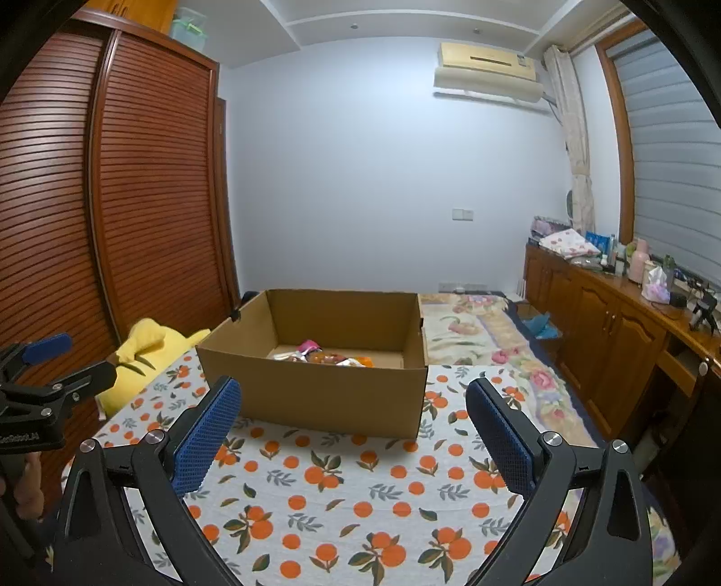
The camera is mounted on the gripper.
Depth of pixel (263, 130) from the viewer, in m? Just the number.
1.915

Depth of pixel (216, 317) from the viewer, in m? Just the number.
1.292

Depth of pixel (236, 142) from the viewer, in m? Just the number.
1.971

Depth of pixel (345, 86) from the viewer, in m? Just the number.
1.705

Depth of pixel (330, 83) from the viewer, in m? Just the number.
1.705

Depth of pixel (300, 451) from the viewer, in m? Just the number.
0.317

